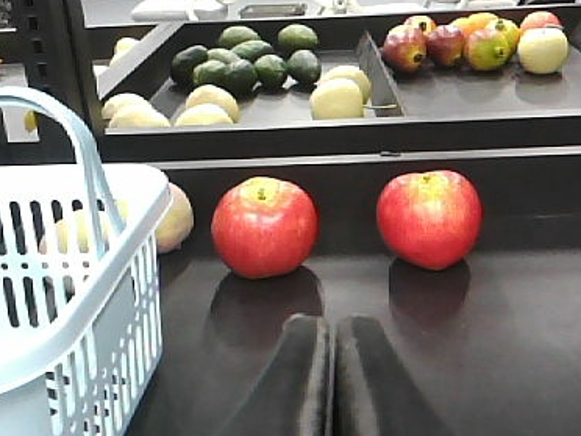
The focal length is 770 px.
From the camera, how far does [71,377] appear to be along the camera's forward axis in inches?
16.97

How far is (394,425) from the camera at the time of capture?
0.279ft

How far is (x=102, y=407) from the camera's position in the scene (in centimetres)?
47.9

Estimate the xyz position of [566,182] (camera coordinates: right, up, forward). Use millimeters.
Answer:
(285, 37, 786)

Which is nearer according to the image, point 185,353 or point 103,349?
point 103,349

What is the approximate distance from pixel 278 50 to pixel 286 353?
1.453 meters

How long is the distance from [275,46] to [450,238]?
36.88 inches

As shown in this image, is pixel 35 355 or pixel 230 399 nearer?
pixel 35 355

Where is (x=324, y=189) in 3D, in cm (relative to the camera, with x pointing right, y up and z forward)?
(3.5, 2.9, 80.8)

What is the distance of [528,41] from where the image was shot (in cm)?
127.2

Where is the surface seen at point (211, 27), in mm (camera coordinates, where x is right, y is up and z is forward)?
(-160, 385, 1552)

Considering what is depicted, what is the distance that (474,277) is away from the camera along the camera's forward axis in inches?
27.47

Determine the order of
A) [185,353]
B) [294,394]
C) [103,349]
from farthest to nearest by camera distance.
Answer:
[185,353] → [103,349] → [294,394]

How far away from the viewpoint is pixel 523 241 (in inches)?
29.61

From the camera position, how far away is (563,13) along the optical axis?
1470mm

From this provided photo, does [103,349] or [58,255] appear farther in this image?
[58,255]

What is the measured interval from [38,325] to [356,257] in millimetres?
292

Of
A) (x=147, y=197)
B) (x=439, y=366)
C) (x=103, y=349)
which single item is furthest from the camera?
(x=439, y=366)

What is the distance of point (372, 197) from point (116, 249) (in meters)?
0.393

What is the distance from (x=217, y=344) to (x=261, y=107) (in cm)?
64.4

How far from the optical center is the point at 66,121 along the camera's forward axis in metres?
0.429

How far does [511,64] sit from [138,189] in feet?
3.204

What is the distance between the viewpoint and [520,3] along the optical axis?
7.870 feet
